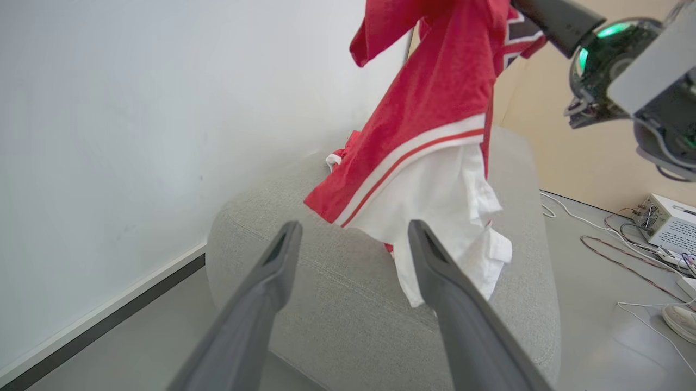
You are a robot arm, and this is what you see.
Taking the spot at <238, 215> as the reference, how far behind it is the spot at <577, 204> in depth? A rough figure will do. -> around 1001 mm
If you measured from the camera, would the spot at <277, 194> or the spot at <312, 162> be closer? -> the spot at <277, 194>
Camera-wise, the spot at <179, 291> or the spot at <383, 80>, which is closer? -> the spot at <179, 291>
